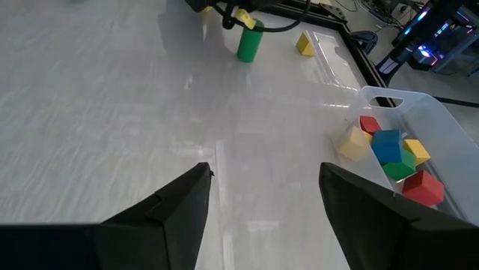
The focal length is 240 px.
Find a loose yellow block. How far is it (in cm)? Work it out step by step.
Position in the image: (304, 43)
Opposite edges: (299, 37), (310, 55)
Apparent size = √((310 - 299)² + (55 - 37)²) = 21 px
Real size ≈ 4.0 cm
Distance = focal length · real size / apparent size = 240 · 4.0 / 21 = 45.7 cm
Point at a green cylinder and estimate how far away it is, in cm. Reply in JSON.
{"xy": [248, 43], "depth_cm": 38.2}
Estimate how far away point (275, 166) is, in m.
0.30
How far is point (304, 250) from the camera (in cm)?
24.9
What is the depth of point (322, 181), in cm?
10.2
